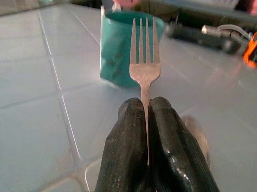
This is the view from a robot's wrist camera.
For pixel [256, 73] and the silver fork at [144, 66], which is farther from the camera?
pixel [256, 73]

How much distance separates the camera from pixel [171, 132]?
~62 millimetres

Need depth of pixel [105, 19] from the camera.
~183 millimetres

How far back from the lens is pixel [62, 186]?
~124 millimetres

